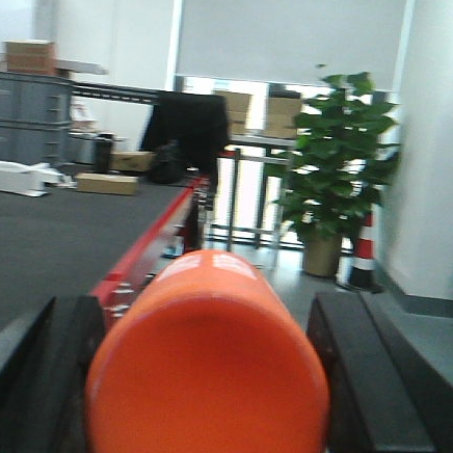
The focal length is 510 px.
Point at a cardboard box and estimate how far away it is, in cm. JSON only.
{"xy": [92, 183], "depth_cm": 197.5}
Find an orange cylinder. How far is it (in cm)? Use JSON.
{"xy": [208, 369], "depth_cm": 9.2}
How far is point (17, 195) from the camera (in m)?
1.82
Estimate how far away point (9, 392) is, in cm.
8.6
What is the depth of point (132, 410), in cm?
9.1
